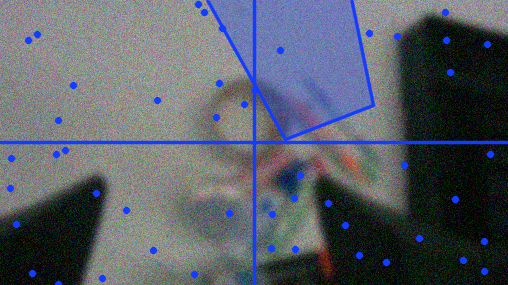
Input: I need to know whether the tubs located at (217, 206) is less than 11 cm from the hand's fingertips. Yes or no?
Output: no
